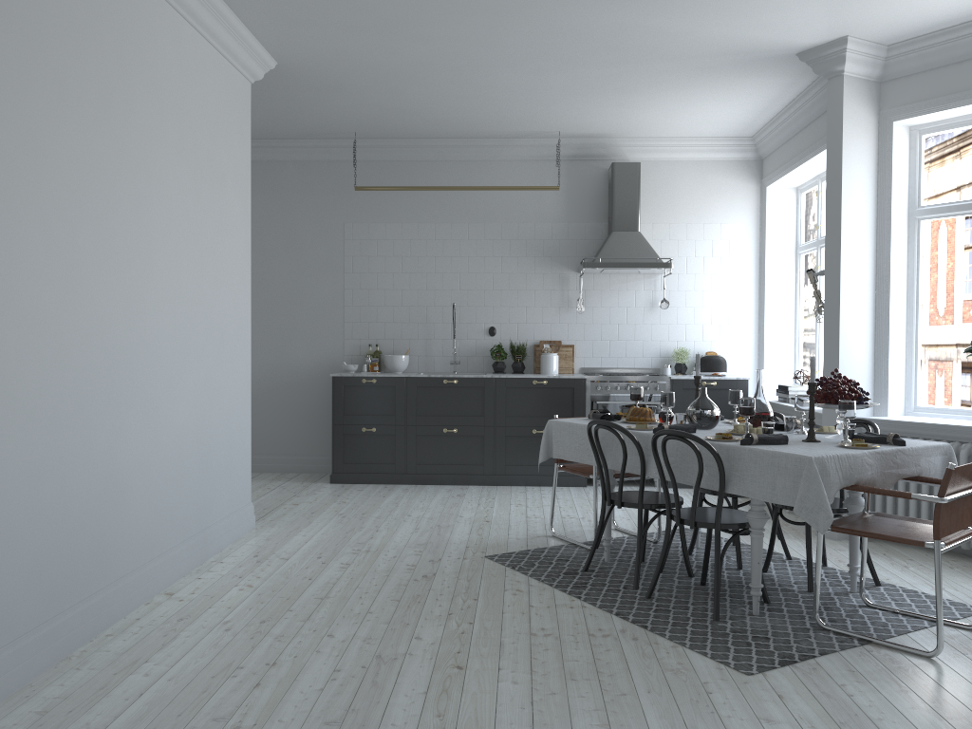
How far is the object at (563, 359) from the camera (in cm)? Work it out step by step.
Edges: (533, 357), (574, 357)
Physical size: about 40.6 cm
Size in the image = 574 - 533 = 41 px
Focal length: about 840 px
Distance from the camera = focal length * physical size / size in the image = 840 * 40.6 / 41 = 831.8 cm
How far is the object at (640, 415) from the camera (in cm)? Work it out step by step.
Edges: (625, 417), (655, 417)
Physical size: about 18.3 cm
Size in the image = 655 - 625 = 30 px
Distance from the camera = focal length * physical size / size in the image = 840 * 18.3 / 30 = 512.4 cm
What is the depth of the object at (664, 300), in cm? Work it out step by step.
Edges: (664, 274), (664, 309)
Physical size: about 34.5 cm
Size in the image = 309 - 274 = 35 px
Distance from the camera = focal length * physical size / size in the image = 840 * 34.5 / 35 = 828.0 cm
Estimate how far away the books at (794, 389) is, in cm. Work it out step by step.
Edges: (777, 389), (808, 390)
Physical size: about 27.0 cm
Size in the image = sqrt((808 - 777)^2 + (390 - 389)^2) = 31 px
Distance from the camera = focal length * physical size / size in the image = 840 * 27.0 / 31 = 731.6 cm
